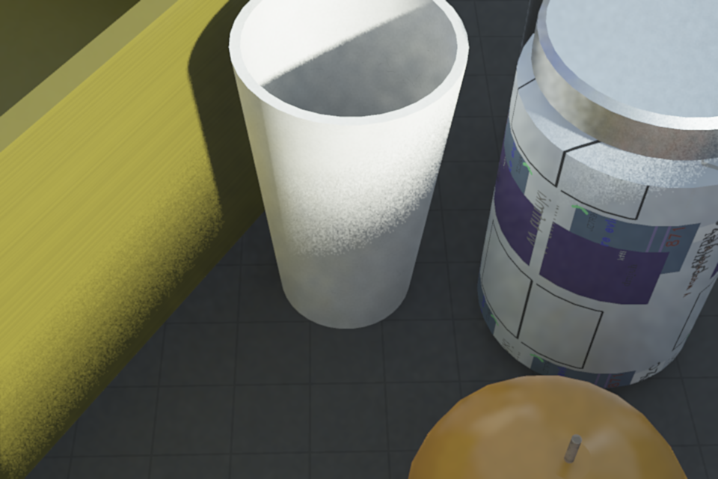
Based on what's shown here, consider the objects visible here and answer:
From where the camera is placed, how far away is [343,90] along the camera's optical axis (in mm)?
338

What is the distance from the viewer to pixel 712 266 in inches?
11.80

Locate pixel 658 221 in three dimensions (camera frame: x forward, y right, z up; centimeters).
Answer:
(27.2, 8.0, 0.5)

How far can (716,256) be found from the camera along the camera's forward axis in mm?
295

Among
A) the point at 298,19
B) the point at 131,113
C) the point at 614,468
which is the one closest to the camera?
the point at 614,468

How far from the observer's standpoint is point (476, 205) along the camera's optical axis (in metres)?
0.396

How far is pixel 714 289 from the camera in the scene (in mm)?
373

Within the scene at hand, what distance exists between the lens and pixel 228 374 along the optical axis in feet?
1.138

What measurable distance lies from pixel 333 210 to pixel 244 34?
0.057 m

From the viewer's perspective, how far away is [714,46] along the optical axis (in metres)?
0.265

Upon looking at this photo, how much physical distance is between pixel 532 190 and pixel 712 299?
119 mm

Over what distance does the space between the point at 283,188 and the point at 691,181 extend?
11.4 centimetres

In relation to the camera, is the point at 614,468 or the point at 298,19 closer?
the point at 614,468

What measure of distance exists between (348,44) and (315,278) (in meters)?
0.076

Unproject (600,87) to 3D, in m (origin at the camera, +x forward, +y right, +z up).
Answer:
(0.255, 0.060, 0.038)

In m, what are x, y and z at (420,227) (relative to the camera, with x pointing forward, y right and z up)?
(0.332, 0.020, 0.004)

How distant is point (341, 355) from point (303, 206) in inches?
2.81

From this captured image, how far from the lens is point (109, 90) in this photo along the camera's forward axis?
0.895 ft

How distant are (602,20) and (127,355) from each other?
0.619 feet

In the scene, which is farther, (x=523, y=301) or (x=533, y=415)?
(x=523, y=301)

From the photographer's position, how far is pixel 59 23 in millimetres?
454

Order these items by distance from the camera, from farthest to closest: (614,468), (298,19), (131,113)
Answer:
1. (298,19)
2. (131,113)
3. (614,468)

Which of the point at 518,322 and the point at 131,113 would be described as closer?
the point at 131,113
